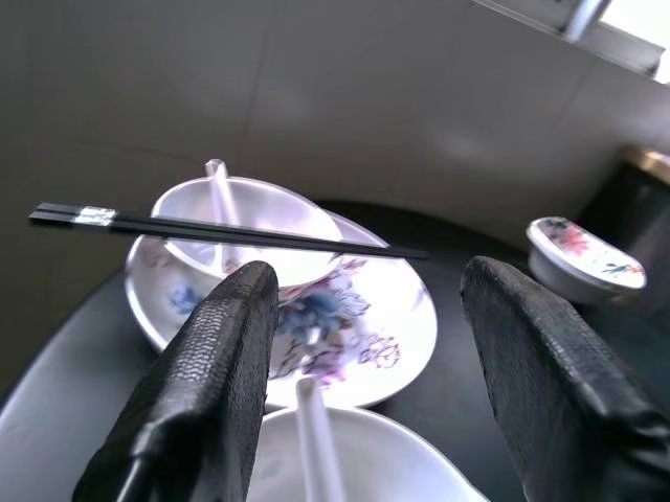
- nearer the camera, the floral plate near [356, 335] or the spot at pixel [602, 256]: the floral plate near [356, 335]
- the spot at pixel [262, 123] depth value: 17 inches
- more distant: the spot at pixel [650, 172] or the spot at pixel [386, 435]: the spot at pixel [650, 172]
